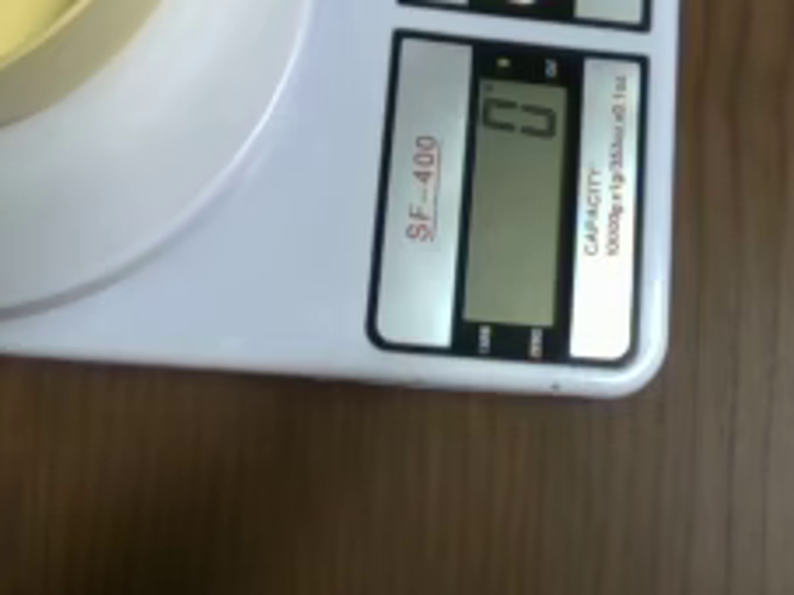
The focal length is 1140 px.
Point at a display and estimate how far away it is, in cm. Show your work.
Pixel: (515, 222)
Endpoints: (509, 322), (523, 84)
Size in pixels = sqrt((523 - 509)^2 + (322 - 84)^2) = 238 px
Actual size ≈ 5.1 cm
Distance from the camera = focal length * actual size / size in pixels = 1140 * 5.1 / 238 = 24.4 cm
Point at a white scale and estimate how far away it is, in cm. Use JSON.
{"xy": [344, 194], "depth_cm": 23.6}
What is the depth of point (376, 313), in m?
0.231
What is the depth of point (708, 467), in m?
0.244
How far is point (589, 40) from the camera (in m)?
0.250
